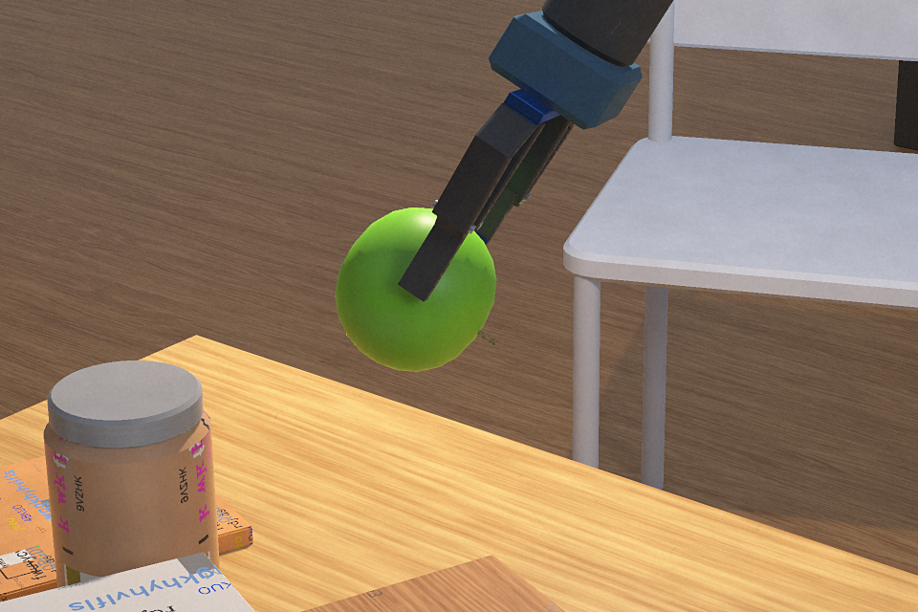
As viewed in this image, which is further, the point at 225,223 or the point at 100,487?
the point at 225,223

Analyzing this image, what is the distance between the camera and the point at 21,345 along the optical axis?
10.648 ft

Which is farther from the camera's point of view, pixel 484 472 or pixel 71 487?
pixel 484 472

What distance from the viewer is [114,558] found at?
104.7 cm

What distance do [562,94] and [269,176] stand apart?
2952 millimetres

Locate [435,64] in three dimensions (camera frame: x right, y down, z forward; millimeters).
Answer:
(-49, -501, 4602)

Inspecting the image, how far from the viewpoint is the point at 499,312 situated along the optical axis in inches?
131.56

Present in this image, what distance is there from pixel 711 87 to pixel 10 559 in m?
3.374

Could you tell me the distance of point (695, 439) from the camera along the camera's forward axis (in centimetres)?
292.3

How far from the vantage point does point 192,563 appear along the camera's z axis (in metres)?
1.011

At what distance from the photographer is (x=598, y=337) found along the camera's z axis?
2317mm

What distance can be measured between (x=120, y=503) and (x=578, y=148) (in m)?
3.082

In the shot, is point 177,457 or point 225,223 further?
point 225,223

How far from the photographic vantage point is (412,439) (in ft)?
4.387

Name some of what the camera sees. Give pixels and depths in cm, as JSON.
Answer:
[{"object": "jar", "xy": [128, 469], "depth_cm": 102.9}]

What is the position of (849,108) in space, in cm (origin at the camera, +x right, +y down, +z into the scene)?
(75.4, -38.1, 427.9)

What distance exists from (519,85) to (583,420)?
4.395 ft

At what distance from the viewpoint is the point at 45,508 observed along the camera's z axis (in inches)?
48.66
